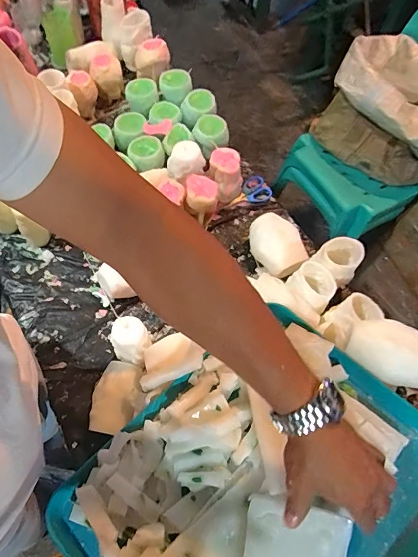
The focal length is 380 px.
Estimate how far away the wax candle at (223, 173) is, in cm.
79.0
